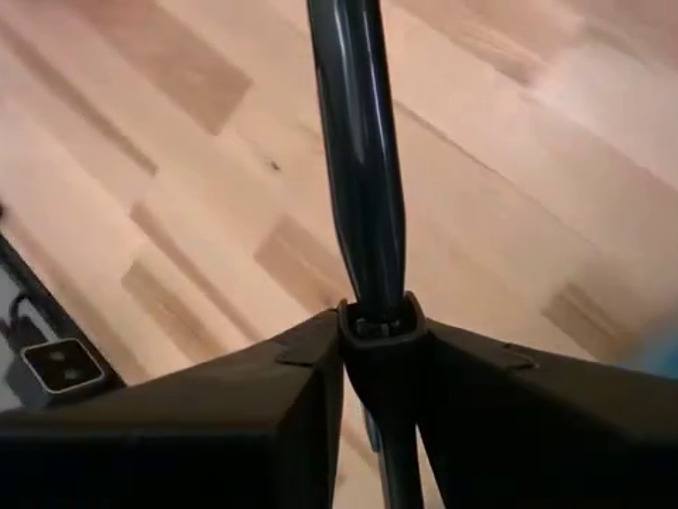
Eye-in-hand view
How far into the scene is point x=555, y=142, counting from the camera? No need to be exact. Tell me briefly. Answer: About 241mm from the camera.
Who's closer to the camera, point x=36, y=91 or point x=472, y=217? Tell me briefly. Answer: Point x=472, y=217 sits closer.
distance point x=175, y=106 and point x=636, y=365
No need to be exact. Tell me briefly. Answer: approx 324mm
Tell me the distance from the viewpoint to point x=175, y=106. No need to be exact. Tell me briefly. Answer: The depth is 324mm.
Between point x=636, y=365 and point x=140, y=209, which is further from where the shot was taken? Tell me briefly. Answer: My answer is point x=140, y=209.
Are the camera and point x=40, y=375 less than 600mm apart? Answer: yes
